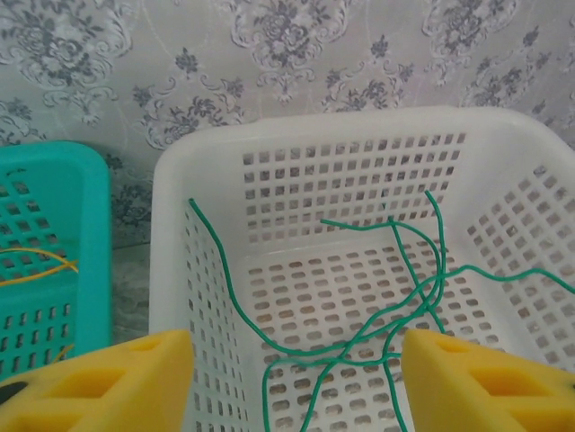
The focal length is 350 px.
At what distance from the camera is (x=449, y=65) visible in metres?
0.241

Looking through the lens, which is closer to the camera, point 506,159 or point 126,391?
point 126,391

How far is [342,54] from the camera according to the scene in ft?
0.695

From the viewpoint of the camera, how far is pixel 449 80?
252mm

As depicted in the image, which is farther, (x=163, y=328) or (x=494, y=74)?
(x=494, y=74)

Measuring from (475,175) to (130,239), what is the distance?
27.7 centimetres

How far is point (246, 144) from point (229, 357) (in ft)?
0.413

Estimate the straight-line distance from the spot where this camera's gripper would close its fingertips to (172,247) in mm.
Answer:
95

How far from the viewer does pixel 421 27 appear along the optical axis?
212mm

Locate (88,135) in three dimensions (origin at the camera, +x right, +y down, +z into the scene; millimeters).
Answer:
(-121, -48, 208)

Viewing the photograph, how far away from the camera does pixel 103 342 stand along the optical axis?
13.8 cm

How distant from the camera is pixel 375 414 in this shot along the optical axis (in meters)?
0.217

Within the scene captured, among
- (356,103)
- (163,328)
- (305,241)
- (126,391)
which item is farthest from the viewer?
(305,241)

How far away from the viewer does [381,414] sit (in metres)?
0.217

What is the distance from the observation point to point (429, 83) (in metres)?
0.248

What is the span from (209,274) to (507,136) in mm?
227

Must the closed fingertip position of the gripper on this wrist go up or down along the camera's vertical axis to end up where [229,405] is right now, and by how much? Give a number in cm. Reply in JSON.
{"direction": "down", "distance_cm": 6.1}

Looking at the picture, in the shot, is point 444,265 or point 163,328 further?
point 444,265

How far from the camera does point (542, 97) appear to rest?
0.969 ft

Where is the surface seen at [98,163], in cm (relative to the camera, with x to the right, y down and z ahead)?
(-10.6, -2.9, 19.2)

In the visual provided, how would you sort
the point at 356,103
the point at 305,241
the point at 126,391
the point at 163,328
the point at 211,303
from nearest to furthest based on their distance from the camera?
the point at 126,391 < the point at 163,328 < the point at 211,303 < the point at 356,103 < the point at 305,241

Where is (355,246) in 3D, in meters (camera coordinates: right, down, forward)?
(0.052, 0.024, 0.290)

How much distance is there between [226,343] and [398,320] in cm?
12.4

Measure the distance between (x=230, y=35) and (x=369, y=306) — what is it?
199 millimetres

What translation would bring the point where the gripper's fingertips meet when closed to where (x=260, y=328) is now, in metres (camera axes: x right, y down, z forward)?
(-0.023, 0.042, 0.151)

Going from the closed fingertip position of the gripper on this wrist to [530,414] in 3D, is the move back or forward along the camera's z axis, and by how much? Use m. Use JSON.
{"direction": "back", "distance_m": 0.035}

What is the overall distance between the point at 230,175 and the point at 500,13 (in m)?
0.199
